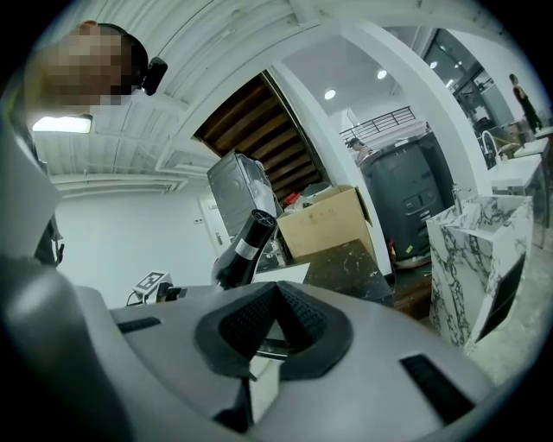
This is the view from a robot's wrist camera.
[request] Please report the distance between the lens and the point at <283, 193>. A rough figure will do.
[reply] About 301 centimetres
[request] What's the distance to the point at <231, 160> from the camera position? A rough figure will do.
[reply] About 127 centimetres
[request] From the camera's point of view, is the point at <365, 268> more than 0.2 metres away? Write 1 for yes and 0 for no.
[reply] 1
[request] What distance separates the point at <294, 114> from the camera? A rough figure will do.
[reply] About 187 centimetres
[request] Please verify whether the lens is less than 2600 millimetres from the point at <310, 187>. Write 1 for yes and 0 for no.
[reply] 1
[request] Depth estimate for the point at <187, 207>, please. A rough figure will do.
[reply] About 254 centimetres
